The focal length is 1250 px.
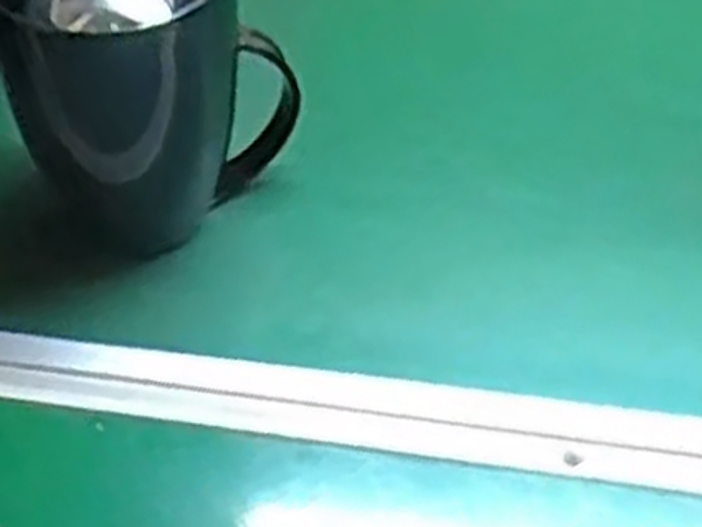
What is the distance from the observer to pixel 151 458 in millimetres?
638

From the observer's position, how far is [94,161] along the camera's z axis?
0.70 metres

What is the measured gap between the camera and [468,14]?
0.88 m

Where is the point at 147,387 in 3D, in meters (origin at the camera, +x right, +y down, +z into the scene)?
(-0.110, 0.067, 0.668)

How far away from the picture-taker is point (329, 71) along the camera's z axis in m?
0.82

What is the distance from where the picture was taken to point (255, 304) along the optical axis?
28.69 inches

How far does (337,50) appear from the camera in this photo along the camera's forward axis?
2.718 feet

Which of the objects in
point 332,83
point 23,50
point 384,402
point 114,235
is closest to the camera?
point 23,50

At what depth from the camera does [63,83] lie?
627mm

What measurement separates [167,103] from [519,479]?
26.9 cm

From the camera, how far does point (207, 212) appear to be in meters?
0.74

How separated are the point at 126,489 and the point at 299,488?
0.291 ft

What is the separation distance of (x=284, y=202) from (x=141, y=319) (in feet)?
0.38

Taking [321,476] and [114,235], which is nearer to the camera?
[321,476]

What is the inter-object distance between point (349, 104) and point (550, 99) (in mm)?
132

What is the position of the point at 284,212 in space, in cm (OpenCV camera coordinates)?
(-4.1, -3.1, 76.1)

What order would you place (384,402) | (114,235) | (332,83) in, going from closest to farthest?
(384,402) < (114,235) < (332,83)

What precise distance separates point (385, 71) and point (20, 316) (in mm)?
291

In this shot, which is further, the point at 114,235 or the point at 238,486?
the point at 114,235

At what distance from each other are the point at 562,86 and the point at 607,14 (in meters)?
0.07

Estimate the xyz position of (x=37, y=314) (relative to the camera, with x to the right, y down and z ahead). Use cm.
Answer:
(-18.4, 3.0, 71.9)

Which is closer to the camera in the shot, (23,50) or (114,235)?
(23,50)

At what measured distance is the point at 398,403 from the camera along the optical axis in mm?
661
